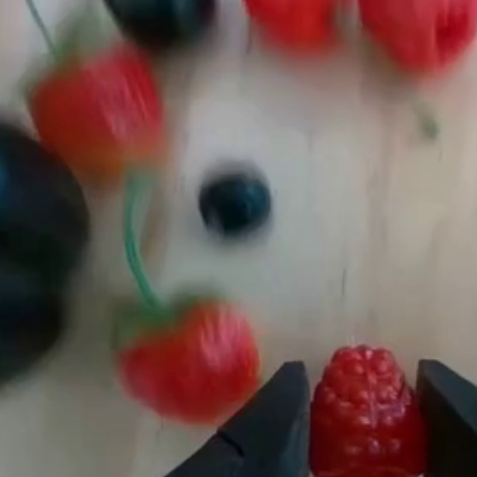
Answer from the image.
Question: After a horizontal flip of this frame, like a selfie preview, where would the red raspberry appear: left or right?
A. right
B. left
Answer: B.

Question: If the camera pans right, will the red raspberry drift toward the middle of the frame?
A. no
B. yes
Answer: B.

